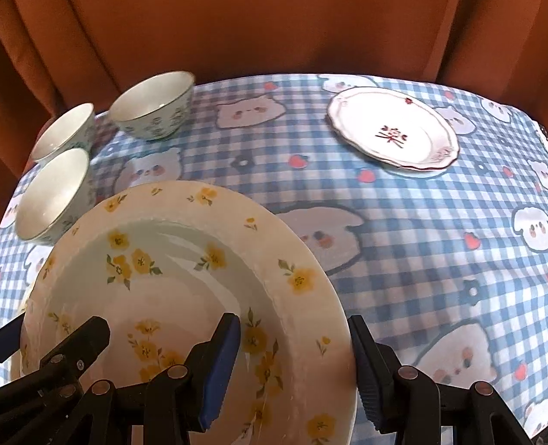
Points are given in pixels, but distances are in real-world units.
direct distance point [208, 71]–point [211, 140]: 18.2 cm
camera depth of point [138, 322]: 13.6 cm
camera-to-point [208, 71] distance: 41.5 cm
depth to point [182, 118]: 32.4 cm
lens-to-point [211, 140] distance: 34.1 cm
